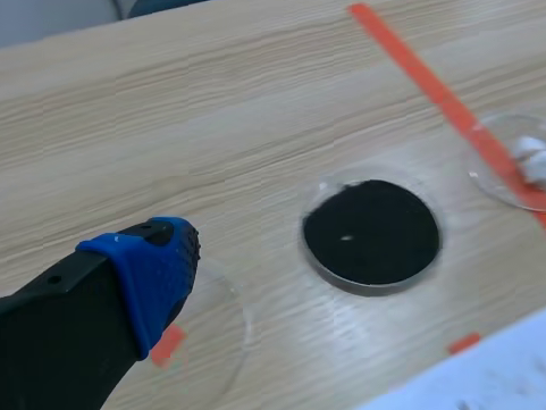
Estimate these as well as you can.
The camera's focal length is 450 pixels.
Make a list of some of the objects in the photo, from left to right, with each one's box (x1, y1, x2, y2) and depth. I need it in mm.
1. small red tape piece: [149, 324, 187, 368]; 237 mm
2. clear petri dish: [299, 165, 445, 296]; 296 mm
3. black clump: [303, 179, 440, 285]; 275 mm
4. small red tape piece: [447, 333, 481, 355]; 239 mm

